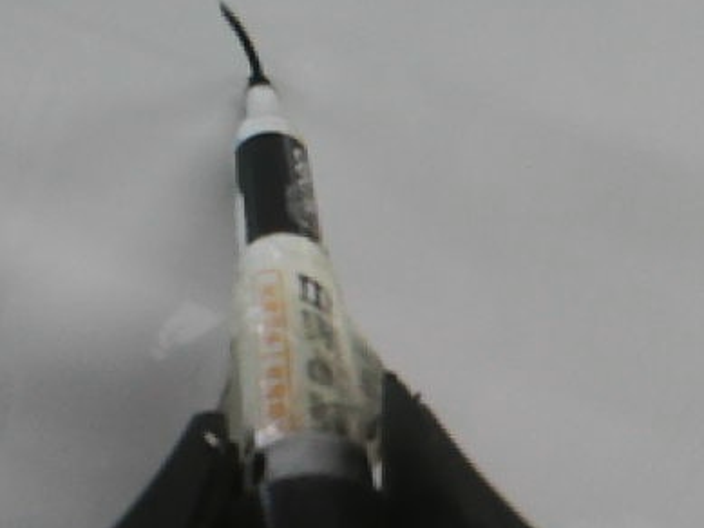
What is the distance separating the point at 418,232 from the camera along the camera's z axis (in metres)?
0.20

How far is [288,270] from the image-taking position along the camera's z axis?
0.13m

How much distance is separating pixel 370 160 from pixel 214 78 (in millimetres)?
38

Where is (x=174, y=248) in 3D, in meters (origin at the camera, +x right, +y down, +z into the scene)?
(-0.042, -0.004, 0.209)

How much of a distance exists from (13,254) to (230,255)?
2.13 inches

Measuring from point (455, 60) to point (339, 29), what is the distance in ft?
0.08

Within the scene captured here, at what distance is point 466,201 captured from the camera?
19.4cm

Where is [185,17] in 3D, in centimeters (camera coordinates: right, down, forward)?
(-3.5, -5.2, 18.5)

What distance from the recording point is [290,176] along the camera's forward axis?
0.16 meters

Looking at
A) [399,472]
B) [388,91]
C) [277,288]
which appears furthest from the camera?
[388,91]

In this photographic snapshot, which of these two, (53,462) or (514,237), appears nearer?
(514,237)

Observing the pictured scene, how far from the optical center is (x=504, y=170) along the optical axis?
0.622 feet

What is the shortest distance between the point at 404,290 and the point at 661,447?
7.2cm

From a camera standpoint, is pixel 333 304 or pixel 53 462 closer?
pixel 333 304

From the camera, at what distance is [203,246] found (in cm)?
20.9

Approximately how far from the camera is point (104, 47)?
18.8 centimetres

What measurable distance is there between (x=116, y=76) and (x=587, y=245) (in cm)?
10.8

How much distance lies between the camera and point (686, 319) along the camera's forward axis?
0.20 meters

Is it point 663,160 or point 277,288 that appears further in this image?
point 663,160

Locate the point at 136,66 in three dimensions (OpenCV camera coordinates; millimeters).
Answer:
(-47, -43, 190)

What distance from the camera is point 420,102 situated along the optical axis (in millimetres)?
186

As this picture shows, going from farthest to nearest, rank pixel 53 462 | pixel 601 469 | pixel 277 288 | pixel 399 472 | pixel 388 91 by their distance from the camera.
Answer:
pixel 53 462 > pixel 601 469 > pixel 388 91 > pixel 277 288 > pixel 399 472

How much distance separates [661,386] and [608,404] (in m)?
0.01
